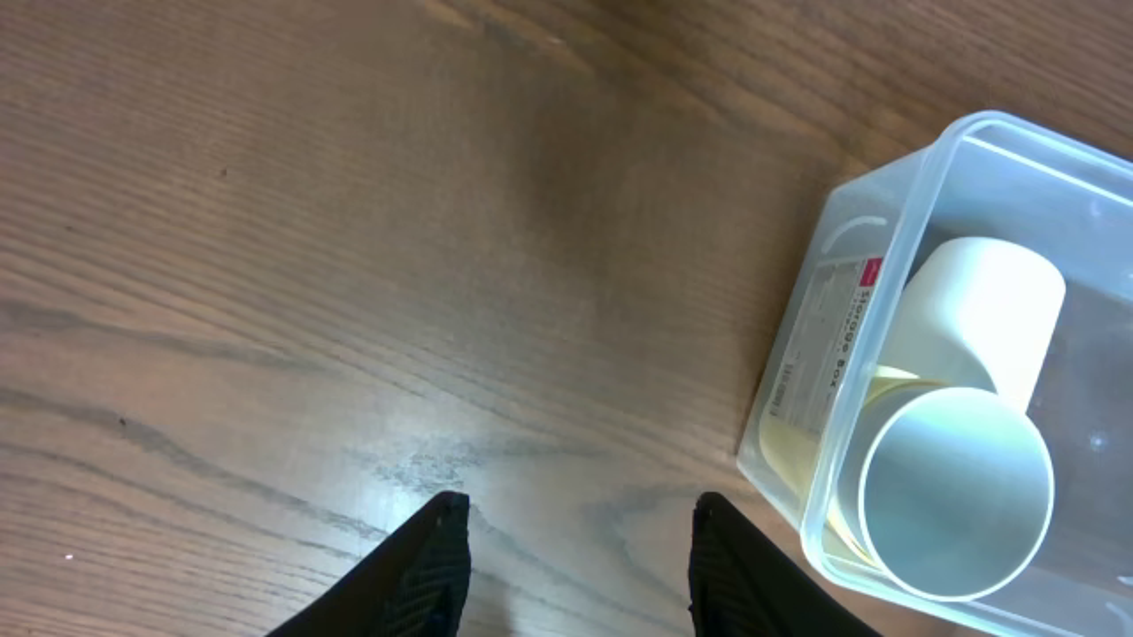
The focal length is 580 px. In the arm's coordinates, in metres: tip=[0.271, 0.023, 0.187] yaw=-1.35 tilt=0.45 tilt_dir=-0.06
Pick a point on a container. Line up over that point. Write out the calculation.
Container: pixel (1013, 184)
Where the gripper would land: (516, 378)
Gap right in the image ≈ 0.200 m
Gap up in the image ≈ 0.088 m
Image right, in the arm's axes = (cos(yaw), sin(yaw)) = (cos(-1.35), sin(-1.35)) = (0.219, -0.976)
Image up, in the arm's axes = (-sin(yaw), cos(yaw)) = (0.976, 0.219)
Move = gap right × image right + gap up × image up = 0.200 × (0.219, -0.976) + 0.088 × (0.976, 0.219) = (0.130, -0.176) m
Goal = tip + move = (0.271, 0.023) + (0.130, -0.176) = (0.401, -0.153) m
Distance to move = √(0.130² + (-0.176)²) = 0.219 m
Already lined up (within 0.02 m)? 0.219 ≥ 0.02, so no
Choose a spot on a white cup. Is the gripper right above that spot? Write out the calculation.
White cup: pixel (946, 480)
Where the gripper would land: (516, 378)
Gap right in the image ≈ 0.161 m
Gap up in the image ≈ -0.029 m
Image right, in the arm's axes = (cos(yaw), sin(yaw)) = (cos(-1.35), sin(-1.35)) = (0.219, -0.976)
Image up, in the arm's axes = (-sin(yaw), cos(yaw)) = (0.976, 0.219)
Move = gap right × image right + gap up × image up = 0.161 × (0.219, -0.976) + (-0.029) × (0.976, 0.219) = (0.007, -0.163) m
Goal = tip + move = (0.271, 0.023) + (0.007, -0.163) = (0.278, -0.140) m
Distance to move = √(0.007² + (-0.163)²) = 0.163 m
Lined up (within 0.02 m)? 0.163 ≥ 0.02, so no
